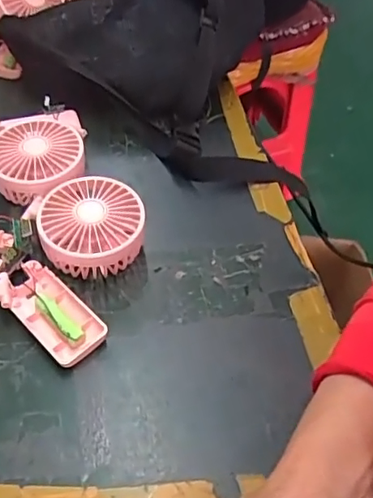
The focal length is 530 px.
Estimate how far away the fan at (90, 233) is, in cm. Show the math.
Edges: (35, 221), (145, 221)
Physical size ≈ 9.3 cm
Size in the image = 145 - 35 = 110 px
Depth = focal length · physical size / size in the image = 530 · 9.3 / 110 = 44.8 cm
